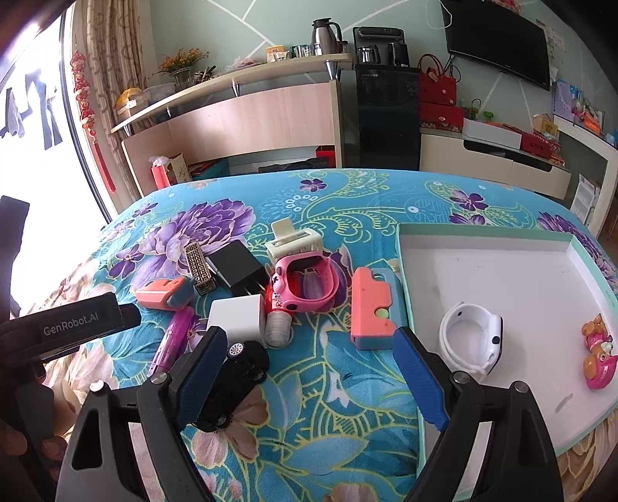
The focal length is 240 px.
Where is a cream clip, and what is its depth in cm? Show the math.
Position in the image: (294, 241)
Endpoints: (265, 246), (315, 231)
Apparent size = √((315 - 265)² + (246 - 231)²) = 52 px
Actual size ≈ 5.1 cm
Distance from the camera = focal length · actual size / apparent size = 240 · 5.1 / 52 = 23.5 cm
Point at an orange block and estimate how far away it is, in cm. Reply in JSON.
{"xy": [373, 309], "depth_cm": 16.5}
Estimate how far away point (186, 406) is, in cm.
6.5
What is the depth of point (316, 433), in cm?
11.9
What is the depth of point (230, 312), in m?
0.171
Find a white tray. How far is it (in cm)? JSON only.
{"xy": [483, 232], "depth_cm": 20.5}
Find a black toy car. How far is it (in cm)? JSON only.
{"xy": [236, 380], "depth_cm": 13.4}
